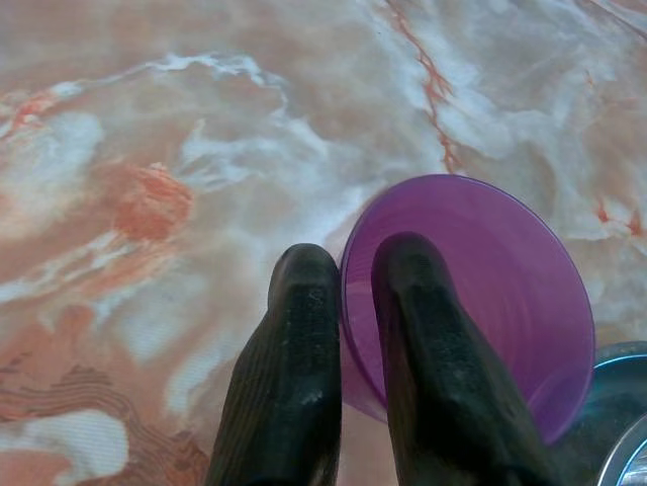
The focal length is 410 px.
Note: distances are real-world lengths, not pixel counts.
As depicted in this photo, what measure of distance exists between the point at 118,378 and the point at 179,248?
0.06m

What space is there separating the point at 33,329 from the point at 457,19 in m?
0.34

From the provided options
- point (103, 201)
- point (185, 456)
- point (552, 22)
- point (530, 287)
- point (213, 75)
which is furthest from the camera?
point (552, 22)

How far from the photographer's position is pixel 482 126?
0.880 feet

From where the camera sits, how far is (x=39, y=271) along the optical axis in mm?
168

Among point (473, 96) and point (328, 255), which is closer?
point (328, 255)

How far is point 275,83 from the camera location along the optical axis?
24.5cm

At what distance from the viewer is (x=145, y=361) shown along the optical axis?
161 millimetres

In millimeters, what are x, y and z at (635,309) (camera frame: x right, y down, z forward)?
(173, 35, 224)

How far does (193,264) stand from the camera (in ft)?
0.60

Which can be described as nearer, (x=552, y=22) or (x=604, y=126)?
(x=604, y=126)

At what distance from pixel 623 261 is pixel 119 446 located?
0.27 metres

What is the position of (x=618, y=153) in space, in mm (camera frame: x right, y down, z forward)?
(207, -65, 285)

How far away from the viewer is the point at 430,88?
0.900 ft

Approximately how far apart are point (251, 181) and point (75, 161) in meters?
0.08

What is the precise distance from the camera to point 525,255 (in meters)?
0.13

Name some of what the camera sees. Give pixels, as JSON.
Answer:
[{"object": "steel bowl", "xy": [622, 424]}]

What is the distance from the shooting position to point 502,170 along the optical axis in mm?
252
